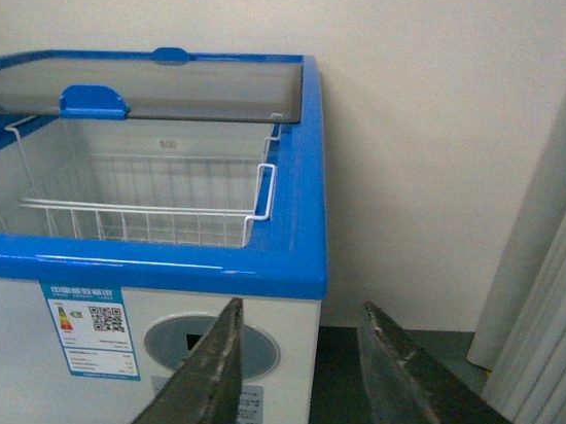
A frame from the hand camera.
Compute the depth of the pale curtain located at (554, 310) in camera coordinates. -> The depth is 76.8 centimeters.
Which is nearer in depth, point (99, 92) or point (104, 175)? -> Point (99, 92) is the nearer one.
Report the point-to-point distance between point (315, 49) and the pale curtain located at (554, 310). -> About 66.0 centimeters.
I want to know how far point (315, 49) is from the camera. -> It's about 79.4 centimeters away.
